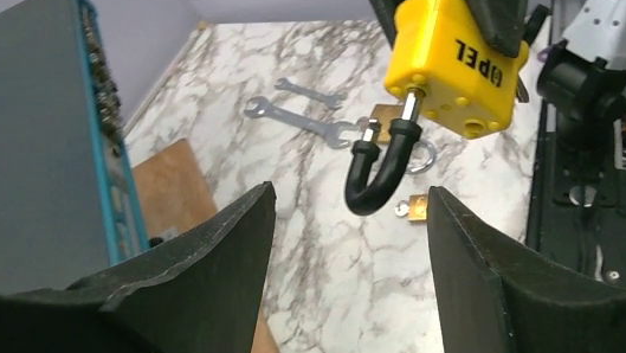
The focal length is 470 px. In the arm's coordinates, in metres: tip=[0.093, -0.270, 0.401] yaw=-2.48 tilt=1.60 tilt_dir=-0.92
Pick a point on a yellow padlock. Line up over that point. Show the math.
Yellow padlock: at (441, 57)
Spot straight below the gripper: (351, 201)
Error right in the image ~ 0.037 m
Error up in the image ~ 0.031 m
Image right, in the arm's axes = (cos(yaw), sin(yaw)) = (cos(-2.48), sin(-2.48)) = (-0.789, -0.614)
Image up, in the arm's axes = (-sin(yaw), cos(yaw)) = (0.614, -0.789)
Move = error right * image right + error up * image up = 0.037 * (-0.789, -0.614) + 0.031 * (0.614, -0.789) = (-0.010, -0.047) m
Target = tip + move = (0.093, -0.270) + (-0.010, -0.047) = (0.083, -0.317) m
Length of the move = sqrt((-0.010)**2 + (-0.047)**2) = 0.048 m
Lined up before moving (within 0.02 m)? 0.048 >= 0.02, so no
